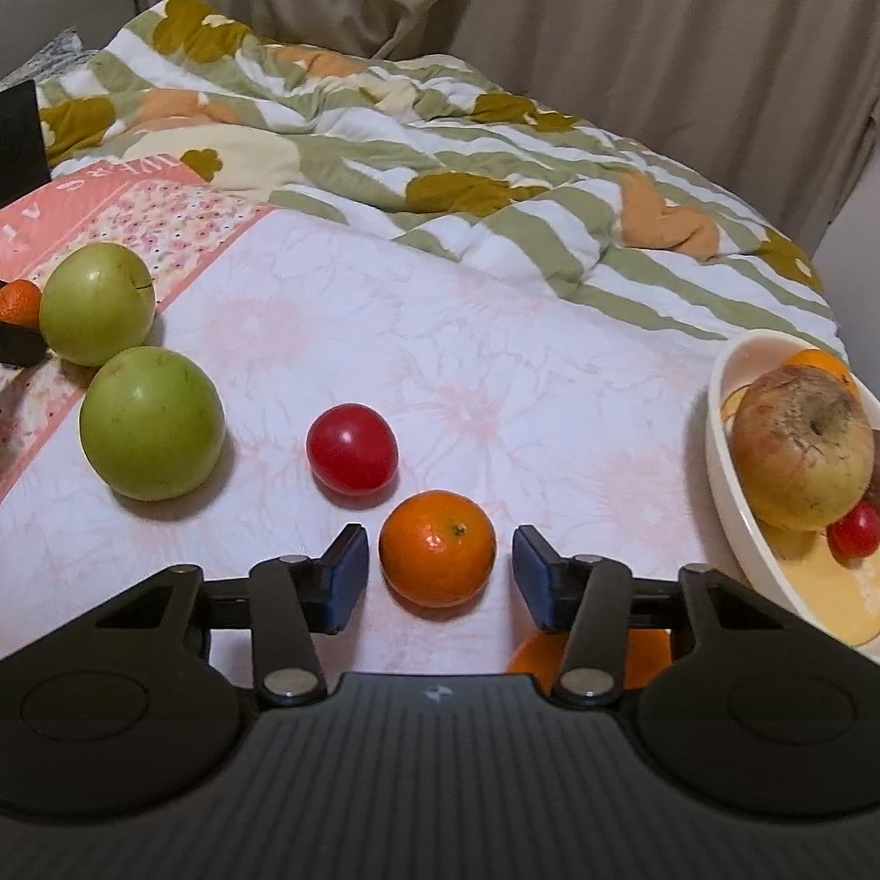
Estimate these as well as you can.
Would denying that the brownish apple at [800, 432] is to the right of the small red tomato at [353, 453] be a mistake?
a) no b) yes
b)
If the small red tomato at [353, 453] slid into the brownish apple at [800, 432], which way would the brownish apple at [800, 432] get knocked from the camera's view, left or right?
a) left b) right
b)
